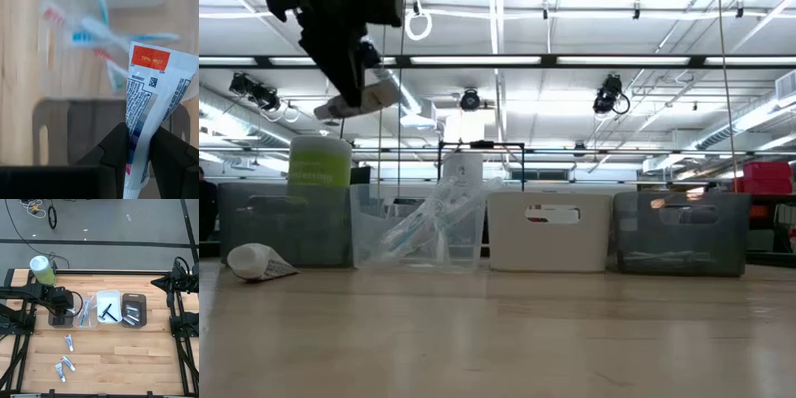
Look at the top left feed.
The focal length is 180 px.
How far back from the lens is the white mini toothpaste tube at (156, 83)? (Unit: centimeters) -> The white mini toothpaste tube at (156, 83) sits 8.5 cm from the camera.
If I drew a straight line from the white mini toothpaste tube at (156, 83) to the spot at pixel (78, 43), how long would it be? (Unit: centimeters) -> distance from the white mini toothpaste tube at (156, 83) to the spot at pixel (78, 43) is roughly 15.4 cm
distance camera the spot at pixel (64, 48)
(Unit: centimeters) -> Seen from the camera, the spot at pixel (64, 48) lies at a depth of 31.3 cm.
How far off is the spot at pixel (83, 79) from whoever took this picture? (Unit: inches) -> Relative to the camera, the spot at pixel (83, 79) sits at a depth of 12.0 in.
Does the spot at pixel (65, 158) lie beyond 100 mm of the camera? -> yes
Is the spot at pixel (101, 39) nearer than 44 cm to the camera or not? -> yes
